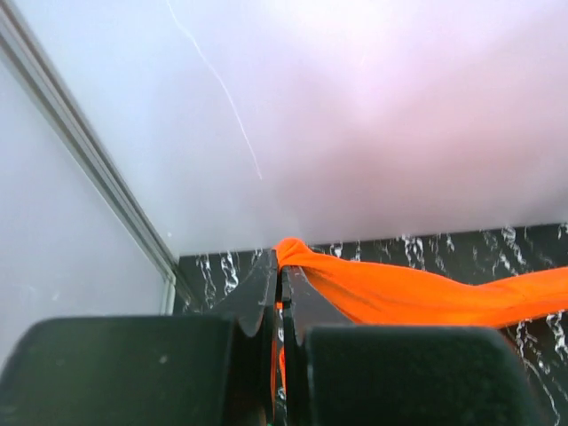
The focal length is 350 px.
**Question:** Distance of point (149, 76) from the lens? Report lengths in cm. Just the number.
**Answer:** 41.9

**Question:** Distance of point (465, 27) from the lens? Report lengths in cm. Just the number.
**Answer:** 39.5

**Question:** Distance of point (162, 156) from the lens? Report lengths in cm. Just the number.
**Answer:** 52.4

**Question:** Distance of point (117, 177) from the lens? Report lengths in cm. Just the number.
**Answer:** 54.2

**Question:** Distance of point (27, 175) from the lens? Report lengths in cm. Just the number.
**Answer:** 38.0

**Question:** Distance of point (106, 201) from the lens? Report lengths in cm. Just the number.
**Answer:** 53.5

